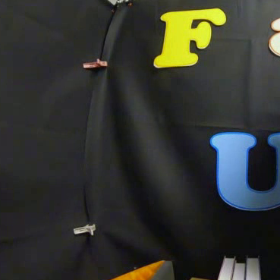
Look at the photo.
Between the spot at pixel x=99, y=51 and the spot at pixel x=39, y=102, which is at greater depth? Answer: spot at pixel x=99, y=51
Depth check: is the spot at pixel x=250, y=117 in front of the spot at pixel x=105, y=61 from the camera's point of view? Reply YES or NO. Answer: YES
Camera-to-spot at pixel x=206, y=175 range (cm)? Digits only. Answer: 77.5
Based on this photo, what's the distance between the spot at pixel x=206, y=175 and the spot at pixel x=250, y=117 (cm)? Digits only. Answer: 26.4
